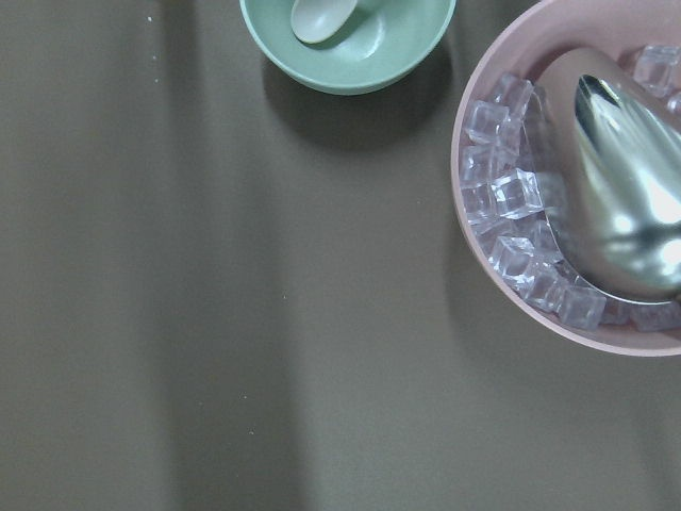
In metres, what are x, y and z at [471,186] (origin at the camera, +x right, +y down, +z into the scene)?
(0.077, -0.040, 0.293)

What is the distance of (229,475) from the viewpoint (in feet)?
1.118

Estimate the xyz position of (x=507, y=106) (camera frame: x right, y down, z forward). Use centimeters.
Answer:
(10.0, -8.9, 29.9)

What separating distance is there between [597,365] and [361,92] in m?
0.247

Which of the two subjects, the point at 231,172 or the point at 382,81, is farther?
the point at 231,172

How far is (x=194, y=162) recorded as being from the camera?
355 mm

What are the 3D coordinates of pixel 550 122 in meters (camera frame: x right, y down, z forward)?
(0.126, -0.079, 0.296)

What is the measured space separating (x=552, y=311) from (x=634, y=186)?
80 mm

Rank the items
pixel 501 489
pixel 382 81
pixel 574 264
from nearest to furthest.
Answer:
pixel 574 264, pixel 382 81, pixel 501 489

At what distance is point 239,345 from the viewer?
0.346 metres

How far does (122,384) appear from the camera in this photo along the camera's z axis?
346mm

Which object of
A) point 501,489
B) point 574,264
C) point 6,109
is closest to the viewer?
point 574,264

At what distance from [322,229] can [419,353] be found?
11.1 cm

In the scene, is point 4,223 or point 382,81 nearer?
point 382,81

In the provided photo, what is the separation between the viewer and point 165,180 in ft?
1.163

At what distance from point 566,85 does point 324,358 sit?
232 mm

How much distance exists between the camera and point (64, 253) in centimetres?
35.2

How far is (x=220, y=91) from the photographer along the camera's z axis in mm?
358

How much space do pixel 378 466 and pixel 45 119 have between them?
1.131 ft

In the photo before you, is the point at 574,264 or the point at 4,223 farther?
the point at 4,223

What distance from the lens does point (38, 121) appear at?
359mm

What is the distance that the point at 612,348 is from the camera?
25.1 cm

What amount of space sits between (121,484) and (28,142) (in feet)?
0.834
